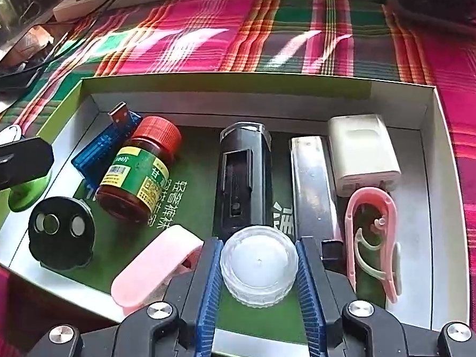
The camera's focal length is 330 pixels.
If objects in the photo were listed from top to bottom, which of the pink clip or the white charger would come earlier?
the white charger
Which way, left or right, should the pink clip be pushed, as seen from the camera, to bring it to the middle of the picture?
left
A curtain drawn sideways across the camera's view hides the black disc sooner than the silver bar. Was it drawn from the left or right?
left
